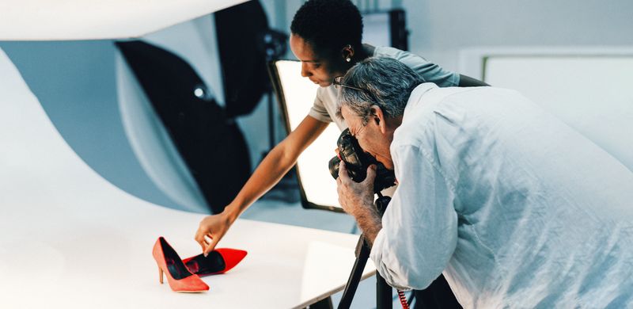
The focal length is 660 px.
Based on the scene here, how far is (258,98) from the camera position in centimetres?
398

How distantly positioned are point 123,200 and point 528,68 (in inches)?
53.9

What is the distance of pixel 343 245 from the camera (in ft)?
5.34

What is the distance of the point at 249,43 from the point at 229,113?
420 mm

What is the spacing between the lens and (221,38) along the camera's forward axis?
3.71 m

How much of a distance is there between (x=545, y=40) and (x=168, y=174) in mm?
1859

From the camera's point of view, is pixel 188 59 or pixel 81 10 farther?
pixel 188 59

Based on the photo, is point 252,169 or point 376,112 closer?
point 376,112

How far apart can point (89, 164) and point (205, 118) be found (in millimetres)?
1151

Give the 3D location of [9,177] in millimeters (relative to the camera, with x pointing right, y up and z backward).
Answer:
(-943, -69, -2012)

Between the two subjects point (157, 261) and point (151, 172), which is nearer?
point (157, 261)

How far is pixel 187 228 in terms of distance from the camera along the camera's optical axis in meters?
1.86

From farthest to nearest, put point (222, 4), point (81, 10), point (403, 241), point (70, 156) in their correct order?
point (70, 156), point (222, 4), point (81, 10), point (403, 241)

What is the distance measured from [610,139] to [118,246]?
147cm

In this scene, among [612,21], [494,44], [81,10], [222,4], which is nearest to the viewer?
[81,10]

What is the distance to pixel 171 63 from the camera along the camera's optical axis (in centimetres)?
325

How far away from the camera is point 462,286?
1.06 meters

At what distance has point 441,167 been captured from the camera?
0.96 m

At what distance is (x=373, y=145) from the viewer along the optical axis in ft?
3.61

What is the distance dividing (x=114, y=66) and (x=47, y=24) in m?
1.32

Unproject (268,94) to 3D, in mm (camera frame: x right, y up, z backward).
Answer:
(-286, 357, -3926)

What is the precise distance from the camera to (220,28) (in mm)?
3680

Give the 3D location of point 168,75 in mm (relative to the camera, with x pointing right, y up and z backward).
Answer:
(-722, 383, -3191)
